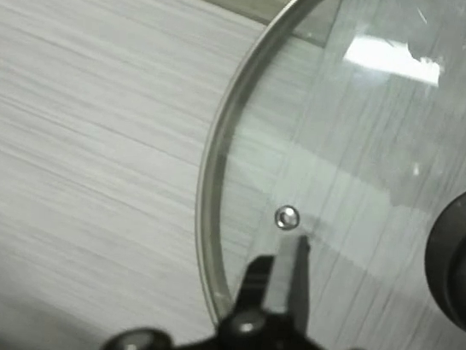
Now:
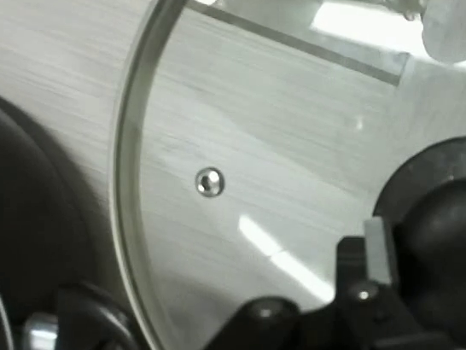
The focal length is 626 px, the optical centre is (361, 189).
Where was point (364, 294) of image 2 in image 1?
on the gripper
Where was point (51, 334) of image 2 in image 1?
out of view
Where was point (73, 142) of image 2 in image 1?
out of view
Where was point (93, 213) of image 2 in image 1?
out of view
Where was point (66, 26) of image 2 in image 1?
out of view
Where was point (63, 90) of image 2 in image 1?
out of view
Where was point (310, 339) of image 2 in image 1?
on the gripper
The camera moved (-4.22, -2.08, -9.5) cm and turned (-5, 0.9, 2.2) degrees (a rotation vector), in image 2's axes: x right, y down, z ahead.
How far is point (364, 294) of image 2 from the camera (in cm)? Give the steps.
Match in image 1: it moves with the camera, so can't triangulate
Depth ≈ 12.6 cm
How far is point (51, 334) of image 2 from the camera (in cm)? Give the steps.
Match in image 1: out of view, so can't triangulate
Depth ≈ 29.1 cm
